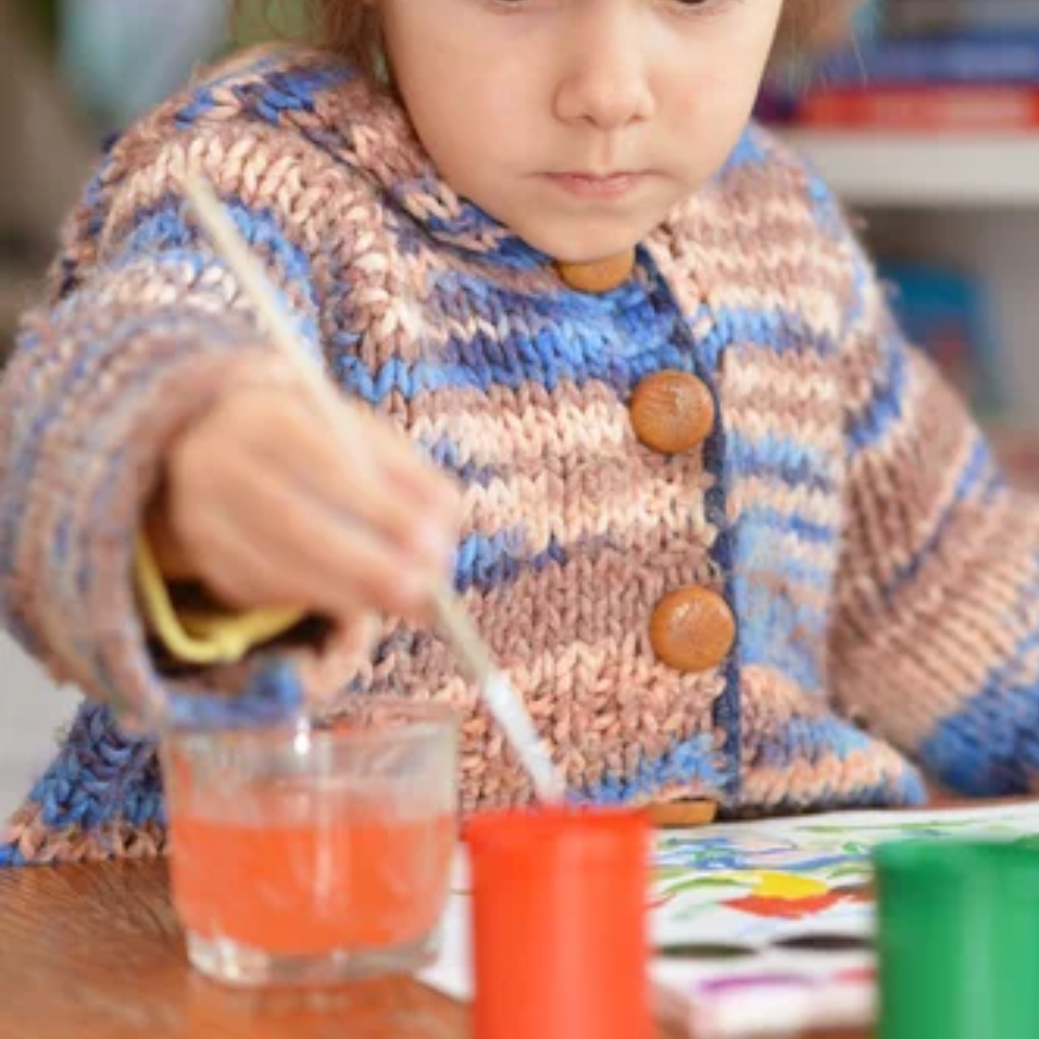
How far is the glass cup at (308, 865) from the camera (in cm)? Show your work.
Opposite edges: (167, 848), (456, 848)
True size ≈ 5.0 cm
Size in pixels = 456 - 167 = 289 px
Focal length ≈ 4330 px
Depth = focal length × true size / size in pixels = 4330 × 5.0 / 289 = 74.9 cm
